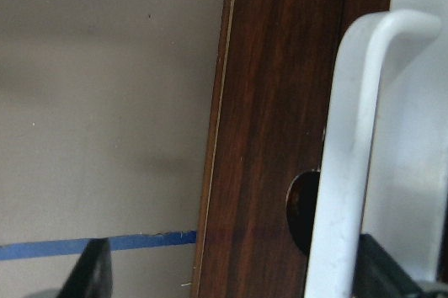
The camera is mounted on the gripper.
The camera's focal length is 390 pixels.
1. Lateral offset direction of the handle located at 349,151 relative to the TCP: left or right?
Right, no doubt.
